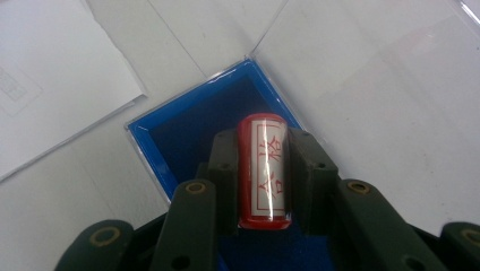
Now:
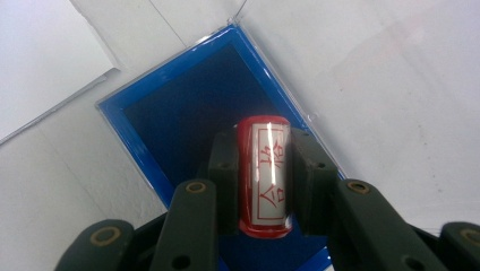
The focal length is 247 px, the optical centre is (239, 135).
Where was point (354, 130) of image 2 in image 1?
[361, 156]
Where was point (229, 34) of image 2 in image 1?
[246, 67]
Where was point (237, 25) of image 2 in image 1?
[253, 59]
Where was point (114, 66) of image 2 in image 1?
[143, 92]
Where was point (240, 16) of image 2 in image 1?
[256, 52]
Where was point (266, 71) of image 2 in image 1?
[279, 101]
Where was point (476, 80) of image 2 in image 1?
[476, 113]
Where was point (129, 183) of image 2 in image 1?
[148, 200]
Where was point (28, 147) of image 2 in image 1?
[61, 163]
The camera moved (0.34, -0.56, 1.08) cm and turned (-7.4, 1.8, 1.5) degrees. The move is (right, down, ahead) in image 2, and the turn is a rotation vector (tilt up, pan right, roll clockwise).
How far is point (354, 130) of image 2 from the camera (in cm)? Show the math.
Match in image 1: (361, 156)
Lens distortion: small
Corrected for the turn = (361, 156) rotated by (7.4, -1.8, -1.5) degrees = (351, 121)
Disparity in y = 121 - 130 = -9 px, too small to triangulate
Depth ~ 14.9 cm
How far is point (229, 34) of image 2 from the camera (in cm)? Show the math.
Match in image 1: (246, 67)
Lens distortion: small
Corrected for the turn = (246, 67) rotated by (7.4, -1.8, -1.5) degrees = (236, 31)
Disparity in x = 236 - 229 = 7 px, too small to triangulate
Depth ~ 12.9 cm
